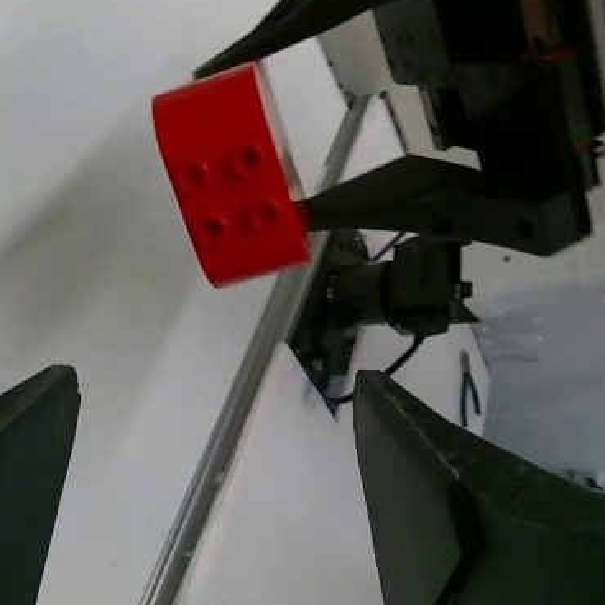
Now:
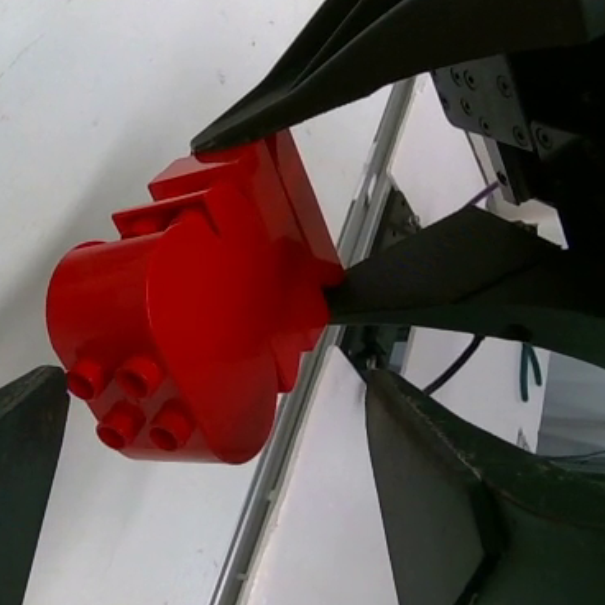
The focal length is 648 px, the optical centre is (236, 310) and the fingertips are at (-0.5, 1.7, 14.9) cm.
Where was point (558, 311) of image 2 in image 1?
[471, 202]
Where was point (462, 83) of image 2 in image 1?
[405, 43]
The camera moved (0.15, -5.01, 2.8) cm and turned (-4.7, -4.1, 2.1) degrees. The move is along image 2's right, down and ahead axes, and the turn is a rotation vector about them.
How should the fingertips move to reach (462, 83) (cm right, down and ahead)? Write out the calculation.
Same point in image 1: (405, 43)
Lens distortion: small
Without the rotation = (405, 43) rotated by (4.7, 4.1, -2.1) degrees = (452, -36)
Disparity in y = -36 - 83 = -119 px
Pixels from centre = -36 - 310 = -346 px
Depth = (focal length * move down - pixels from centre * move ahead) / disparity = (648 * (-5.01) - (-346) * 2.8) / (-119) = (-3246.48 - (-968.8)) / (-119) = -2277.68 / (-119) = 19.1 cm
Right of the camera = (x - centre x) * depth / focal length = (462 - 236) * 19.1 / 648 = 6.7 cm
Down from the camera = (y - centre y) * depth / focal length = (83 - 310) * 19.1 / 648 = -6.7 cm
Offset = (right, down, depth) - fingertips = (6.7, -6.7, 19.1) - (-0.5, 1.7, 14.9) = (7.2, -8.4, 4.2) cm
Between the fingers? no
